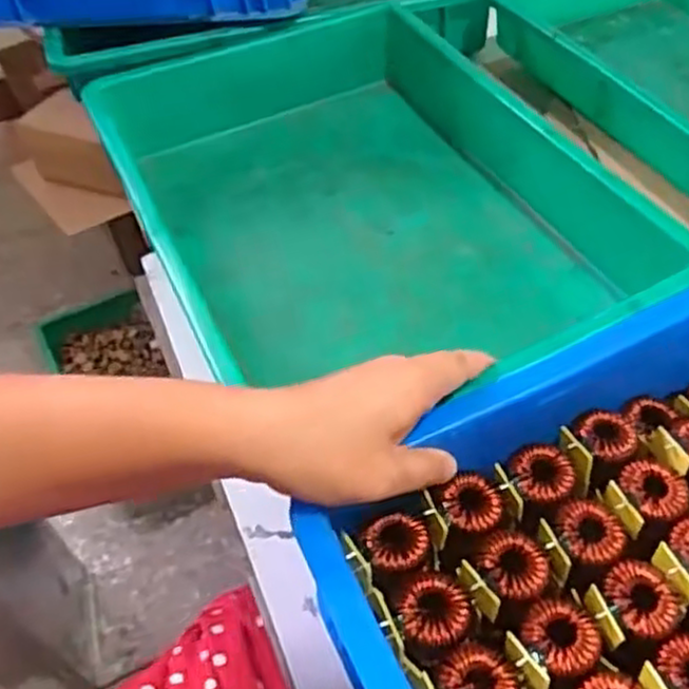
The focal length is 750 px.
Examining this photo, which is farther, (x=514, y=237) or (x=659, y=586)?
(x=514, y=237)

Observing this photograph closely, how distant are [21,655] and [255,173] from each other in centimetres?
66.9

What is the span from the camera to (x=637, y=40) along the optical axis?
710 mm

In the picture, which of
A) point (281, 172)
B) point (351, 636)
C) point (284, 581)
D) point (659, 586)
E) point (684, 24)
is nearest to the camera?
point (351, 636)

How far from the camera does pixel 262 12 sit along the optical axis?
0.670 metres

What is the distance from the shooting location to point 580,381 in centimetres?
39.0

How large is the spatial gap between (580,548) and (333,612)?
0.411ft

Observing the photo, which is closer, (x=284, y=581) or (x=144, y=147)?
(x=284, y=581)

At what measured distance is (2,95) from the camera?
1.915m

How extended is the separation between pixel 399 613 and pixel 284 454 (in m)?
0.090

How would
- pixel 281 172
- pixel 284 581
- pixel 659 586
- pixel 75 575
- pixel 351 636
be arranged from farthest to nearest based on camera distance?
pixel 75 575 → pixel 281 172 → pixel 284 581 → pixel 659 586 → pixel 351 636

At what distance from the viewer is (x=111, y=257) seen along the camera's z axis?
1.572 m

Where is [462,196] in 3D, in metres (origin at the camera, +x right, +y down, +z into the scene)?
(0.095, -0.119, 0.586)

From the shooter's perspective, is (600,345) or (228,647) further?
(228,647)

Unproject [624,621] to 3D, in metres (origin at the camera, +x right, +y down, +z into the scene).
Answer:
(0.126, 0.124, 0.332)

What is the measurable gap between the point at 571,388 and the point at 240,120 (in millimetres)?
432

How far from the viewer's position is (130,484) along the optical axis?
33.3 centimetres

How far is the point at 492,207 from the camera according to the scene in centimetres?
58.0

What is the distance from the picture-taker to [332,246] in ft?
1.864

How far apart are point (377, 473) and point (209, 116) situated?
1.484 feet

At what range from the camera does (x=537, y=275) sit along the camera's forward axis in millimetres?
538

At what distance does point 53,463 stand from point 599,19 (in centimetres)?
68.0

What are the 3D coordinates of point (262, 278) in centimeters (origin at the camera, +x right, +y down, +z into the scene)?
(-5.8, -5.0, 56.4)
